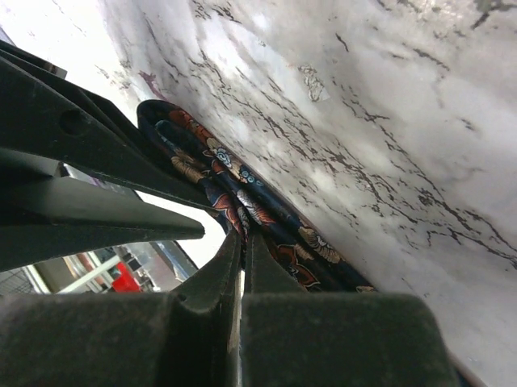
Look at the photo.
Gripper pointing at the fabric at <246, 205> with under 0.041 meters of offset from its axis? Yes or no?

yes

